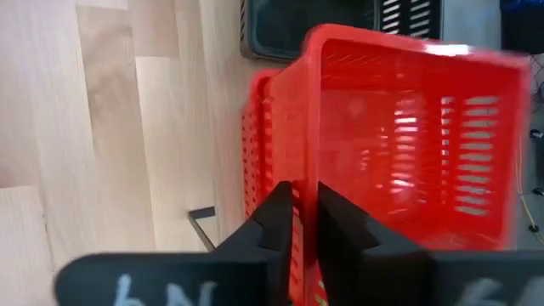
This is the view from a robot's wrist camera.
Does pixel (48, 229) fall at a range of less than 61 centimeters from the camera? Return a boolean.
True
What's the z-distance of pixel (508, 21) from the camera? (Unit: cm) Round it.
Depth: 187 centimeters.
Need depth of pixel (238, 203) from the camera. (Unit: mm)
Pixel (238, 203) sits about 200 millimeters away.
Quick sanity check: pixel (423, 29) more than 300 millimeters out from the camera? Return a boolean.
False
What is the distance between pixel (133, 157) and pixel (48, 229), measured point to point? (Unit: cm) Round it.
I get 10 centimeters.
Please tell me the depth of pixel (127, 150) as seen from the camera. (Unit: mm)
The camera is 295 millimeters from pixel (127, 150).
